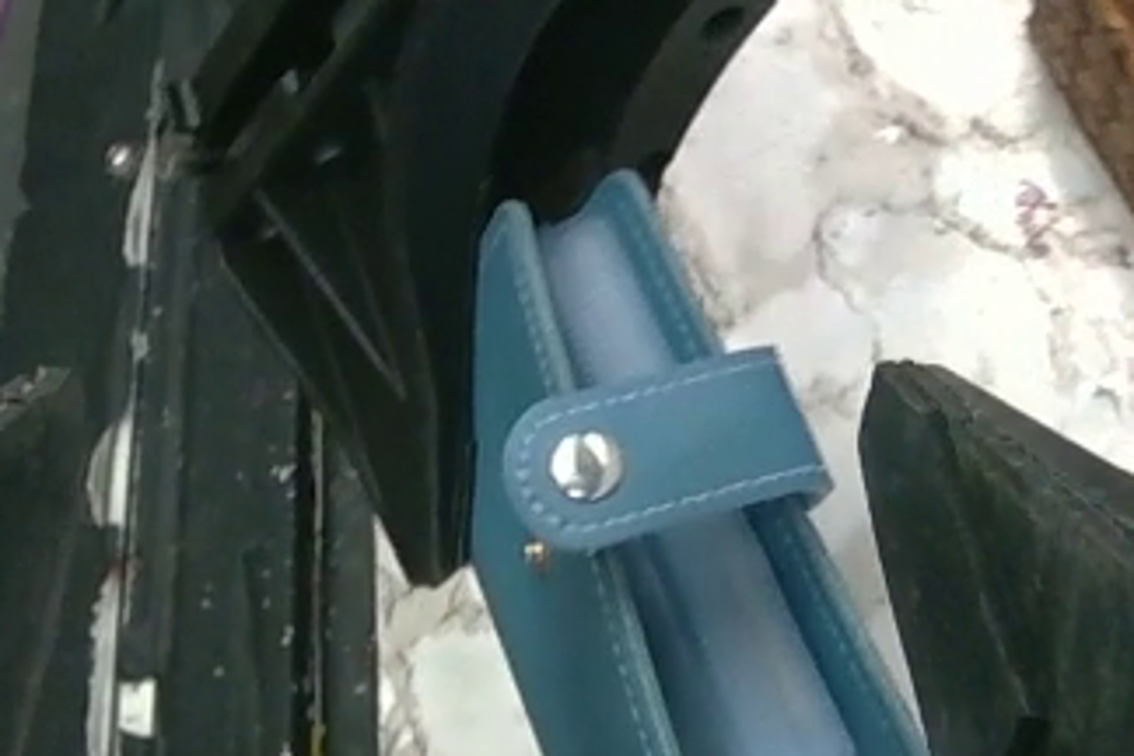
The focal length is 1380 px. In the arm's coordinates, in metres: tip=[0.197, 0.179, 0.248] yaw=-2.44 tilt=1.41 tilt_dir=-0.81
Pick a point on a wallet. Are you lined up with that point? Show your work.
Wallet: at (705, 687)
Spot straight below the gripper: (581, 514)
Gap right in the picture ≈ 0.008 m
Gap up in the picture ≈ -0.016 m
Picture right, in the arm's axes = (cos(yaw), sin(yaw)) = (cos(-2.44), sin(-2.44)) = (-0.764, -0.645)
Picture up, in the arm's axes = (-sin(yaw), cos(yaw)) = (0.645, -0.764)
Move = gap right × picture right + gap up × picture up = 0.008 × (-0.764, -0.645) + (-0.016) × (0.645, -0.764) = (-0.016, 0.007) m
Goal = tip + move = (0.197, 0.179) + (-0.016, 0.007) = (0.181, 0.186) m
Distance to move = √((-0.016)² + 0.007²) = 0.017 m
Lined up (within 0.02 m)? 0.017 < 0.02, so yes
